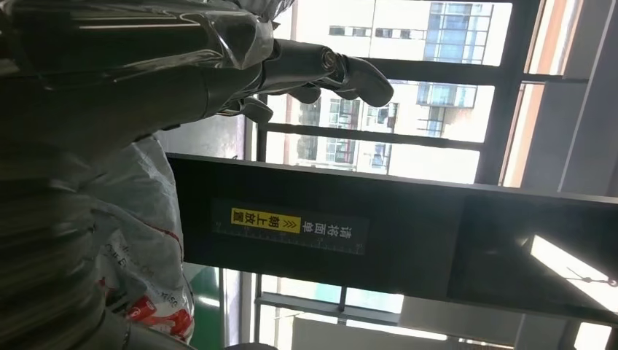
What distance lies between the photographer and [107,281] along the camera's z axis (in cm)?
21.4

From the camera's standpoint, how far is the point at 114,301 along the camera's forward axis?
213mm

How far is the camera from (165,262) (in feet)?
0.768

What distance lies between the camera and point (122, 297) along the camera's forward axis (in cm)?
21.3
